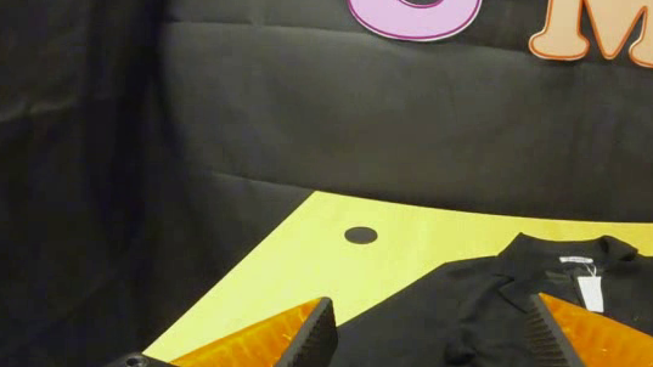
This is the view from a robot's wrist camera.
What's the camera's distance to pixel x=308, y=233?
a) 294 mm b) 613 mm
b) 613 mm
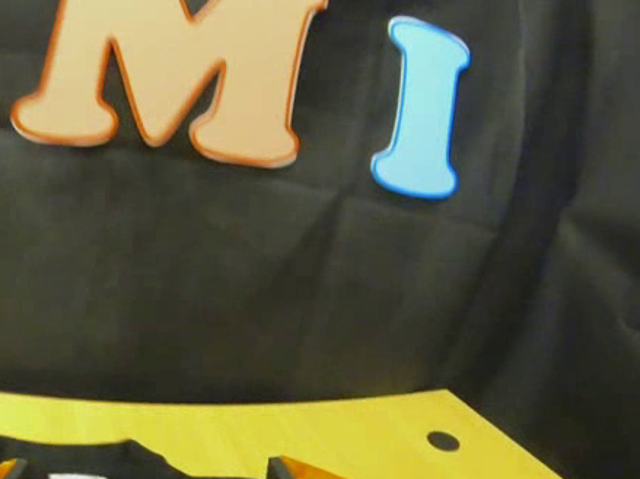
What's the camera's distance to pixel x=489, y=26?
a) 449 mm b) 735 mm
b) 735 mm
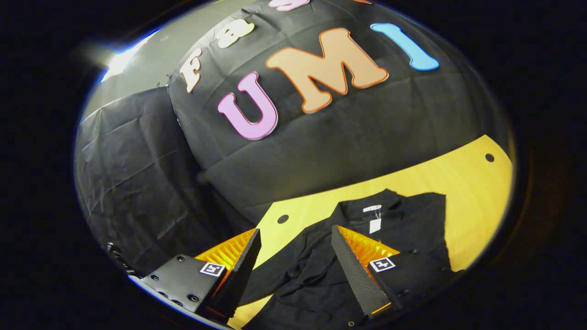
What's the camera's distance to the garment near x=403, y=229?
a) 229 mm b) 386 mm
a) 229 mm
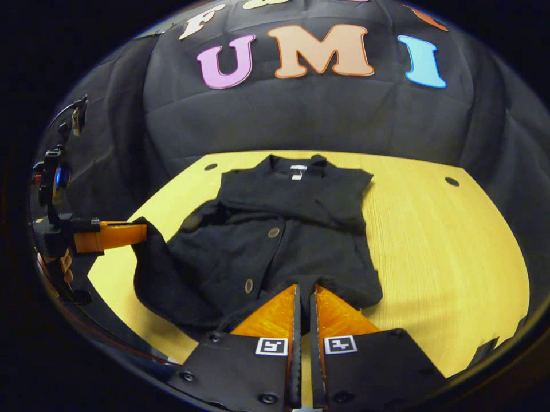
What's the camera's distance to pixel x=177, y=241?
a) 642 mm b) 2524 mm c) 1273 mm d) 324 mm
d) 324 mm
